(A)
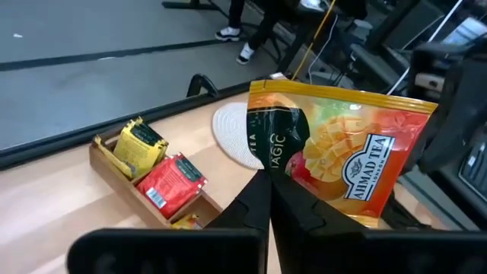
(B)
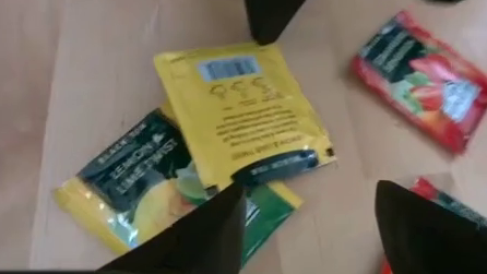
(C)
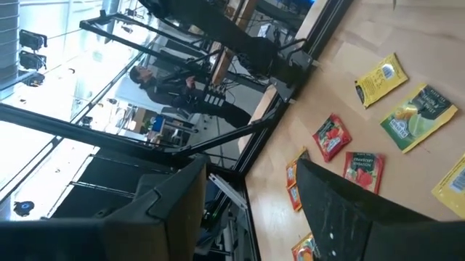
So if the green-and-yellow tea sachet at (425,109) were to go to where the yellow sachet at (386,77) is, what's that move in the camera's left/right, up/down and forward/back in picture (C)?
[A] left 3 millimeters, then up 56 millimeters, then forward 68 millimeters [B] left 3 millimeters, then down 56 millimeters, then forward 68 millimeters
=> A
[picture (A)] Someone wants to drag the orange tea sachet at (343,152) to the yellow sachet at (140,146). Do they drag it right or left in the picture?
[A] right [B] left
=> B
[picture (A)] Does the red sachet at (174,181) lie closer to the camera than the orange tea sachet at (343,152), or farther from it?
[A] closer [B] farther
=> B
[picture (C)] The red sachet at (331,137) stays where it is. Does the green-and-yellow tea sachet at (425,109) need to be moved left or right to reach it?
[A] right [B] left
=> B
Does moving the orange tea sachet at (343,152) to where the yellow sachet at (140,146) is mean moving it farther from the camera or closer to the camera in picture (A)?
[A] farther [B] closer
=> A
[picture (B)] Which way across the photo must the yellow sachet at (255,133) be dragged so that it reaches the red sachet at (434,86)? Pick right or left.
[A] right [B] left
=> A
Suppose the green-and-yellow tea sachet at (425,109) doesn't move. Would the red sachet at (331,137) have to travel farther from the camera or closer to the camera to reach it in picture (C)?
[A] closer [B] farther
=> A
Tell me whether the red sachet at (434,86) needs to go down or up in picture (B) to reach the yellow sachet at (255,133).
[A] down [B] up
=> A
